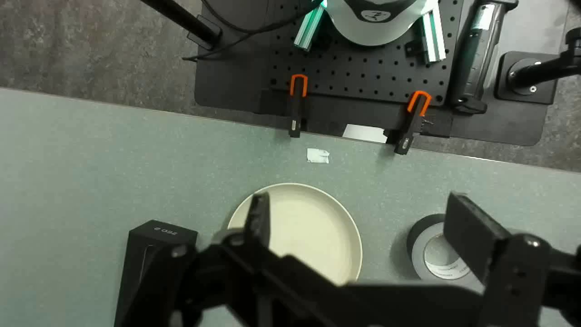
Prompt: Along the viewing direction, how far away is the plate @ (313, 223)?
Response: 627 mm.

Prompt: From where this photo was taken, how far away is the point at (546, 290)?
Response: The point at (546, 290) sits about 113 mm away.

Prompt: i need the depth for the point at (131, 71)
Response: Estimated at 1622 mm.

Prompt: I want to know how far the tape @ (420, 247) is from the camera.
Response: Looks like 556 mm.

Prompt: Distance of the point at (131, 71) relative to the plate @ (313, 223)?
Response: Somewhere around 1409 mm.

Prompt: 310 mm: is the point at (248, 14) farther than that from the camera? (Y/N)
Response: Y

